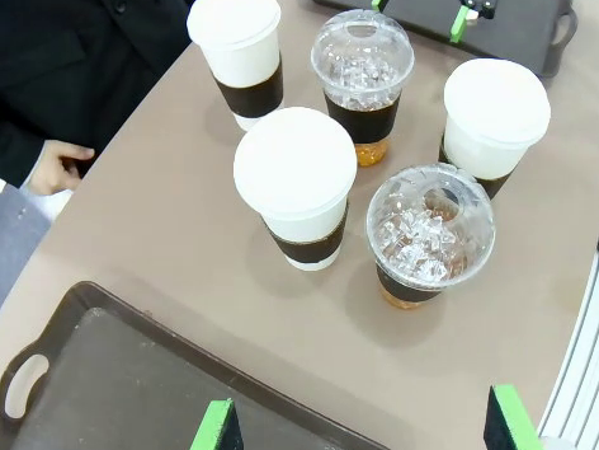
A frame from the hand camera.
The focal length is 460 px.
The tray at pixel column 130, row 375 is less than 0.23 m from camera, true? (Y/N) N
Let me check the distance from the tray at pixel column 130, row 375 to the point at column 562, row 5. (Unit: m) 0.795 m
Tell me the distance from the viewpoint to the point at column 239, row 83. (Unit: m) 0.453 m
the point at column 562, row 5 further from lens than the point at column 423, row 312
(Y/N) Y
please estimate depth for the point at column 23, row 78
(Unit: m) 0.523 m
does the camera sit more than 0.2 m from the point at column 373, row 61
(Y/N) Y
